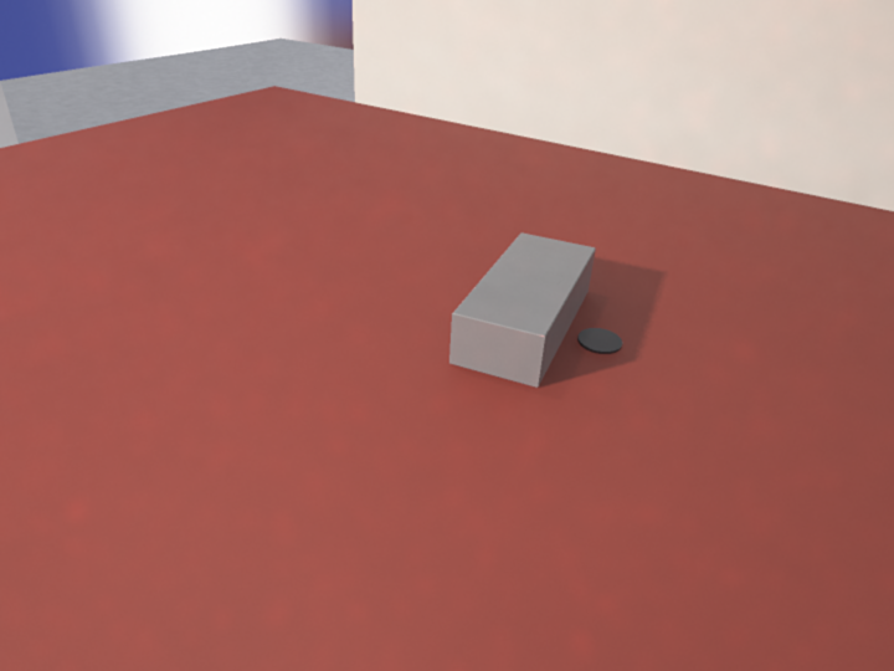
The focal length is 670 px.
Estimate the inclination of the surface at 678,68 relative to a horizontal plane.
Approximately 90°
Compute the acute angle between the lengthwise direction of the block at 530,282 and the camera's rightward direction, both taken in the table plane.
Approximately 67°
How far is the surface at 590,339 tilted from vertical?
Approximately 89°
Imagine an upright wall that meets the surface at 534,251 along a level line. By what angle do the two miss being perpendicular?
Approximately 0°
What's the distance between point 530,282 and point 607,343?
Approximately 52 mm
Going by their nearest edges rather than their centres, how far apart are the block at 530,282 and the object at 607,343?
Approximately 7 mm
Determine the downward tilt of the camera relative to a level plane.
Approximately 32°
